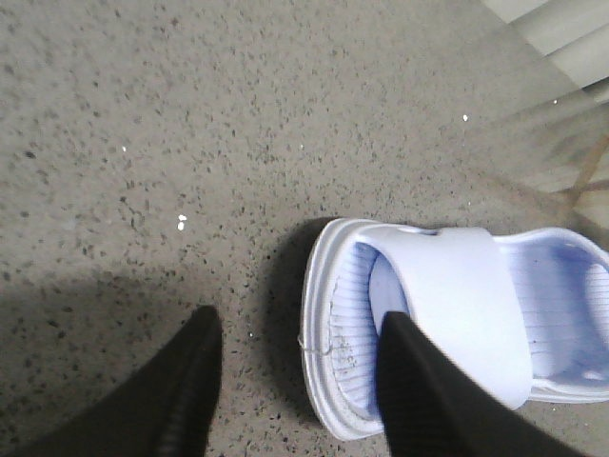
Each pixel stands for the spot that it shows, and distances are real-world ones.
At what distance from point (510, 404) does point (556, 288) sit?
101mm

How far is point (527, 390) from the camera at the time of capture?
0.225m

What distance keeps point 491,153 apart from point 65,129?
0.369m

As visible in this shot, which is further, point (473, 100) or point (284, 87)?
point (473, 100)

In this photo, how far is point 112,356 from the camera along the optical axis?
0.154 metres

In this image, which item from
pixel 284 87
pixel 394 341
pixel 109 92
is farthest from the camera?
pixel 284 87

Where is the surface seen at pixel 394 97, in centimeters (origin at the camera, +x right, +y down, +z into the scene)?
(6.2, -7.9, 32.9)

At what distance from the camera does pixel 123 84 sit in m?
0.181

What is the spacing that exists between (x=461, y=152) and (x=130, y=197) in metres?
0.290

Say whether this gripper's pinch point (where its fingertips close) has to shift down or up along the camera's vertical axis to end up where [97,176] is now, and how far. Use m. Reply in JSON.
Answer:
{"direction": "up", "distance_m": 0.045}

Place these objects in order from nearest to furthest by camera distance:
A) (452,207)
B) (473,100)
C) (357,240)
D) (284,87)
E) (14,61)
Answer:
1. (14,61)
2. (357,240)
3. (284,87)
4. (452,207)
5. (473,100)

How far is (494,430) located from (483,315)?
0.525 feet

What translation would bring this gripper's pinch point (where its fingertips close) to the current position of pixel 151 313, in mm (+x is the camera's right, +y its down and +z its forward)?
(-54, 4, 51)

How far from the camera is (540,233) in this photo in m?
0.281

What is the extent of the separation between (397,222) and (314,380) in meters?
0.138

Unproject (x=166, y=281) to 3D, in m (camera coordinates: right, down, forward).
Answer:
(-0.051, 0.026, 0.174)

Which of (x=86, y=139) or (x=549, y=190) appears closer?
(x=86, y=139)

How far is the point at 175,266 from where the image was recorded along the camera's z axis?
178 millimetres

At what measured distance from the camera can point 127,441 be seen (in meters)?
0.061

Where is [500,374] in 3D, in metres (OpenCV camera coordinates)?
(0.090, 0.076, 0.219)

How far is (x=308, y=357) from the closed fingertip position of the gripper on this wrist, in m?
0.071

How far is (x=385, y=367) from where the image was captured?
113 mm

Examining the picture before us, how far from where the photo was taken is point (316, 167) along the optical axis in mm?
251

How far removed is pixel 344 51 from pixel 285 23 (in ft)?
0.166

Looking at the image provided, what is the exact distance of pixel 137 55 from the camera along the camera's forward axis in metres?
0.189

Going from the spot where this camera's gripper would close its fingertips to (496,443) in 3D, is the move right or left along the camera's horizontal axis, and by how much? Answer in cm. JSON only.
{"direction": "right", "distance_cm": 2.7}

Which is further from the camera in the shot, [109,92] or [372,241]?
[372,241]
